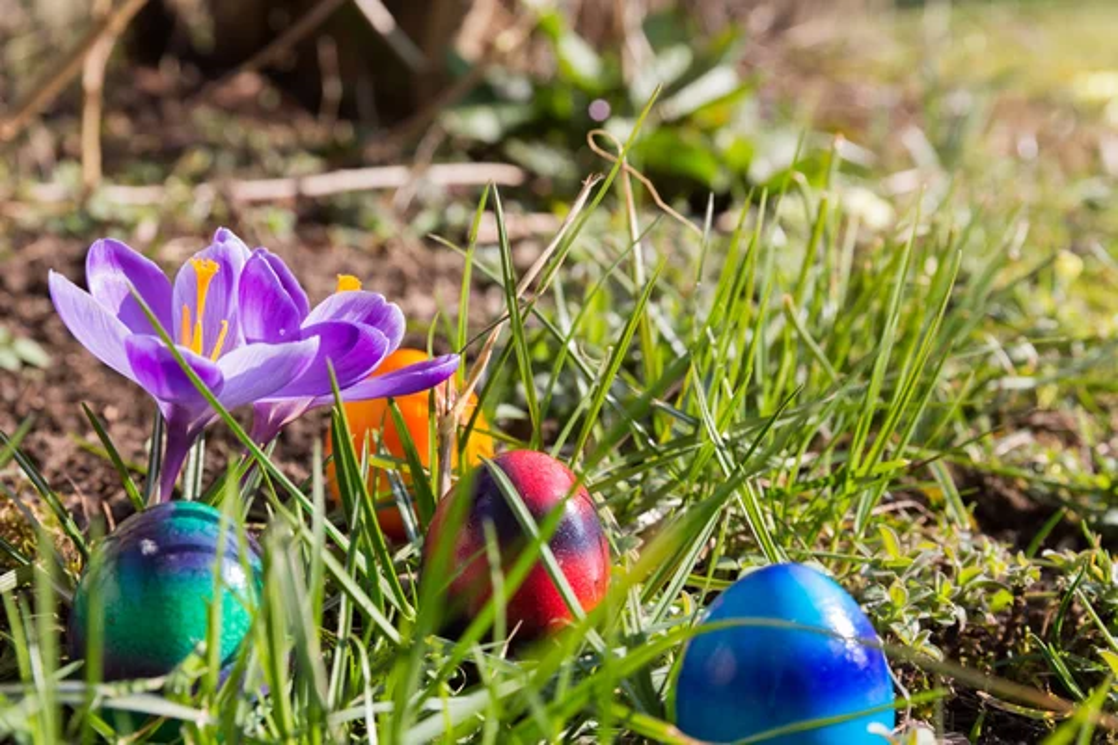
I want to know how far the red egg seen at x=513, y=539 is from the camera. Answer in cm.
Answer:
49.8 cm
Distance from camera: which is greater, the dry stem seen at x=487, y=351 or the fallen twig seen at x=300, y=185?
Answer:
the fallen twig
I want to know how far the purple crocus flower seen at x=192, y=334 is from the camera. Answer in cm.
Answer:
52.8 cm
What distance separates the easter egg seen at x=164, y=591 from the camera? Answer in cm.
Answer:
46.7 cm
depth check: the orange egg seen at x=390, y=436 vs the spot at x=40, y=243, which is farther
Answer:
the spot at x=40, y=243
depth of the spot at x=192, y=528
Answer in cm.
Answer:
47.9 cm
